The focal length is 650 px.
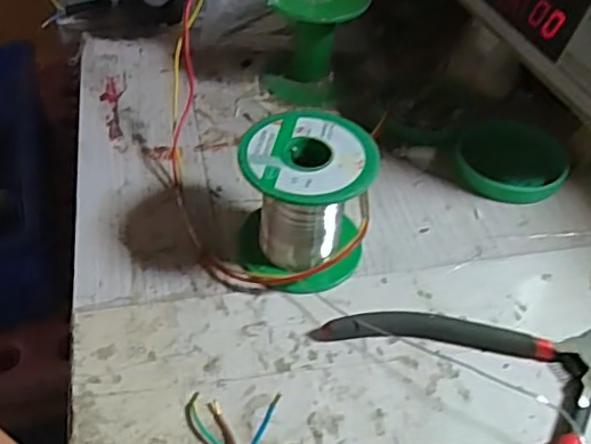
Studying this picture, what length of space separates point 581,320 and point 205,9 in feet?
1.14

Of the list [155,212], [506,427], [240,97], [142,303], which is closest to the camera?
[506,427]

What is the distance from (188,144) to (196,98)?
0.05 metres

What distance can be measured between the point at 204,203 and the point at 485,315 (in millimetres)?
170

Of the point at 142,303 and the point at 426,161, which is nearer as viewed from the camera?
the point at 142,303

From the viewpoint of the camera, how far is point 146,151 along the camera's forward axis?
42.2cm

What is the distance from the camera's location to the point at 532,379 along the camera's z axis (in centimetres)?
32.5

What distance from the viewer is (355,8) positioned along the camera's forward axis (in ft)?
1.39

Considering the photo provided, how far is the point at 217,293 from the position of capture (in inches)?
13.64

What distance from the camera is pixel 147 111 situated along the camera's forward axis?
0.45 metres

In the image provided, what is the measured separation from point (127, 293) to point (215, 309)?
0.159ft

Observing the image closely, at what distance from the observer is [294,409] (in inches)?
12.02

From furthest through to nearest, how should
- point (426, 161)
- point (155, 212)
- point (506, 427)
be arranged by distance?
point (426, 161) → point (155, 212) → point (506, 427)

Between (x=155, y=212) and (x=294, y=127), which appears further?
(x=155, y=212)

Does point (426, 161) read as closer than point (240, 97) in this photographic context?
Yes

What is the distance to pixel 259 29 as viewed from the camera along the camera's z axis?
0.50 m

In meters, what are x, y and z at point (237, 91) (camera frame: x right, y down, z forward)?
(-0.042, -0.096, 0.472)

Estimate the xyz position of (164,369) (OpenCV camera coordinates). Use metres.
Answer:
(-0.064, 0.072, 0.315)

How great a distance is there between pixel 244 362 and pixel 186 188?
0.13 meters

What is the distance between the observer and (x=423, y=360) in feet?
1.07

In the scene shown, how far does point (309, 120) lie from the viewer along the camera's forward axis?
33.8 cm

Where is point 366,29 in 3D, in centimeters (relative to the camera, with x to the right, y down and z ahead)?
(5.7, -15.6, 52.6)

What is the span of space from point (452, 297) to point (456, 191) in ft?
0.28
